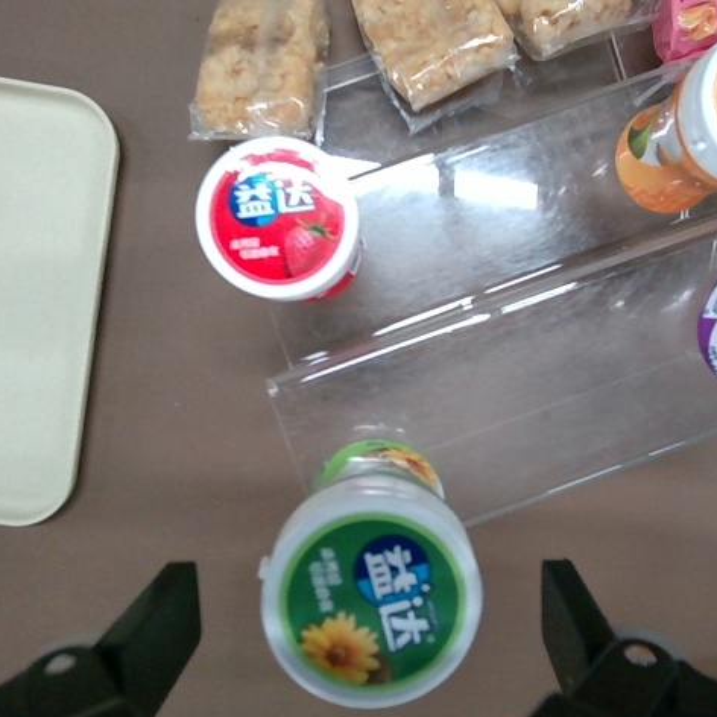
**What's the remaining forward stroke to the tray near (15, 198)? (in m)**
Approx. 0.219 m.

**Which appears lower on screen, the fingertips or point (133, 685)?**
Point (133, 685).

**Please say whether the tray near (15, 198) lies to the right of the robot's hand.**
No.

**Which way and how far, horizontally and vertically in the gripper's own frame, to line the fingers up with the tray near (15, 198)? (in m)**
0.236 m to the left, 0.129 m up.

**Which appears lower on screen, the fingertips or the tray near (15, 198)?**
The fingertips.

